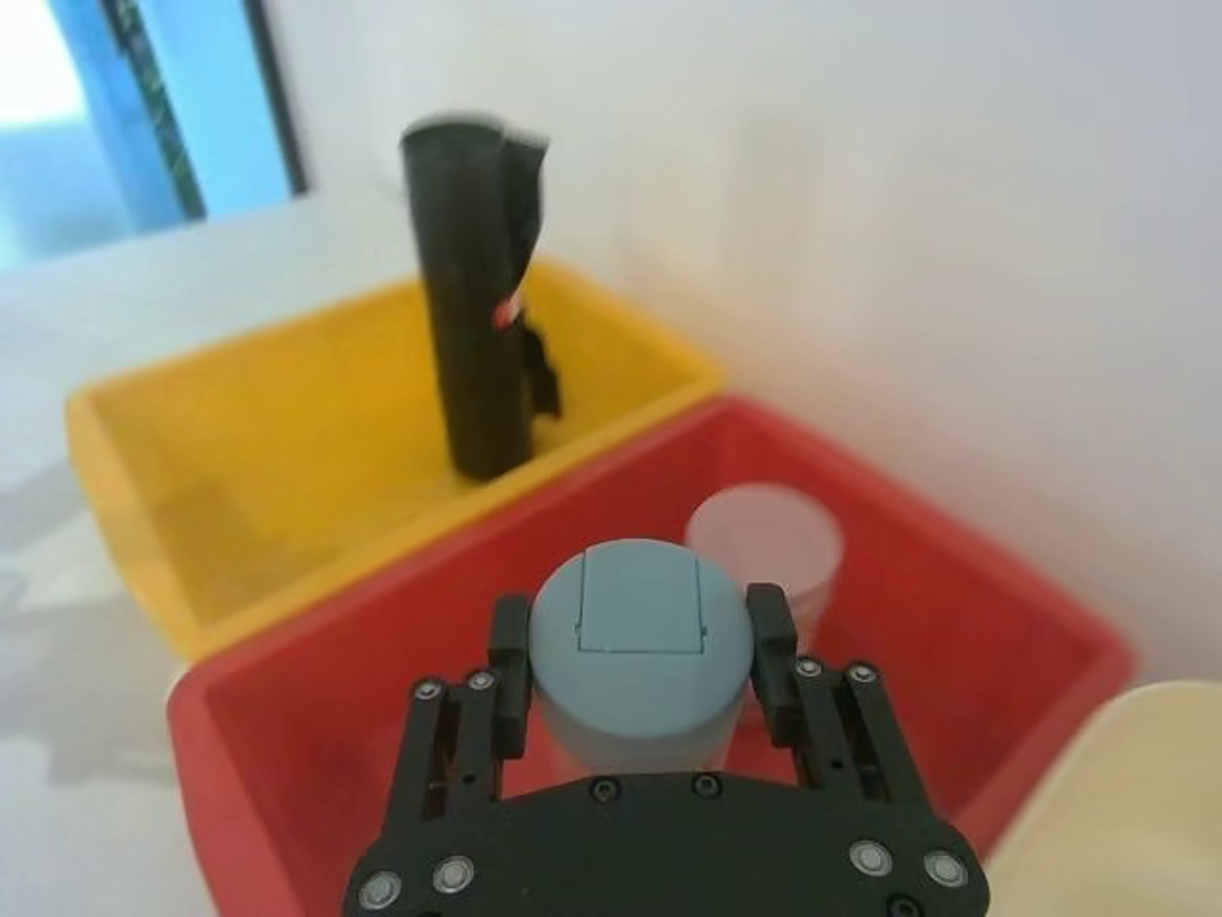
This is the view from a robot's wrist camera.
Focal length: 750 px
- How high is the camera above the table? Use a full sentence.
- The camera is 0.244 metres above the table.
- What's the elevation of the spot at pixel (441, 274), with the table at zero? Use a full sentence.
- The spot at pixel (441, 274) is 0.093 metres above the table.
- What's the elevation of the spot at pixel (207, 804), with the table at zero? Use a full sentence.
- Measured up from the table, the spot at pixel (207, 804) is at 0.060 metres.
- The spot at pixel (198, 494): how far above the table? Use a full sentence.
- The spot at pixel (198, 494) is 0.000 metres above the table.
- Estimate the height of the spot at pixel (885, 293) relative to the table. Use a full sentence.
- Relative to the table, the height of the spot at pixel (885, 293) is 0.058 metres.
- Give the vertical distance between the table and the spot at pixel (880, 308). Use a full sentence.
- Relative to the table, the height of the spot at pixel (880, 308) is 0.051 metres.
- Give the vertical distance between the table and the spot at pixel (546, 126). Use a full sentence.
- The spot at pixel (546, 126) is 0.071 metres above the table.
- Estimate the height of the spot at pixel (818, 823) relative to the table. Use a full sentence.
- Relative to the table, the height of the spot at pixel (818, 823) is 0.145 metres.
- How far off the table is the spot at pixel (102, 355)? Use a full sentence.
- Relative to the table, the height of the spot at pixel (102, 355) is 0.000 metres.
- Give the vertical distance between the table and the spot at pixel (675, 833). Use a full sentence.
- The spot at pixel (675, 833) is 0.146 metres above the table.
